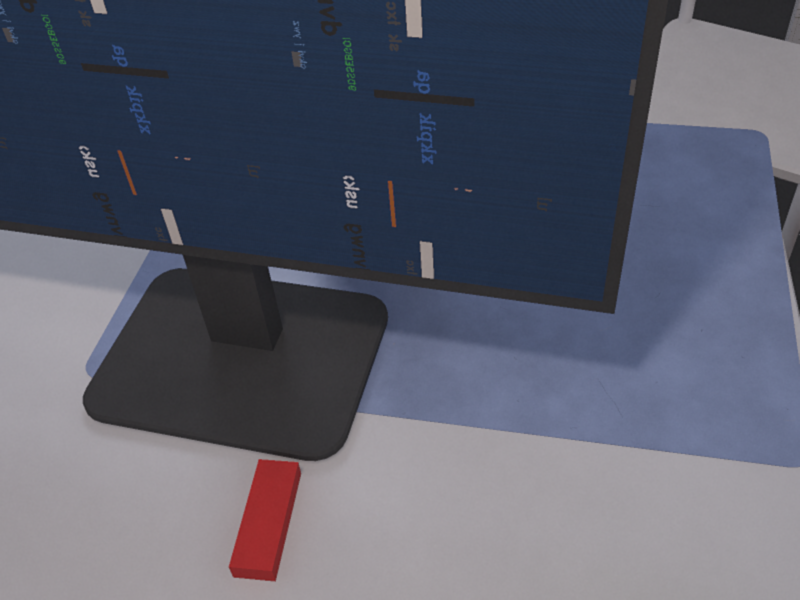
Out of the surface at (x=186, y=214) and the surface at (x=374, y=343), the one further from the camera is the surface at (x=374, y=343).
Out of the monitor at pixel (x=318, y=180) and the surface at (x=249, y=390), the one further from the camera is the surface at (x=249, y=390).
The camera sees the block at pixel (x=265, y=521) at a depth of sixty-one centimetres.
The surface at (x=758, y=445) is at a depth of sixty-four centimetres.
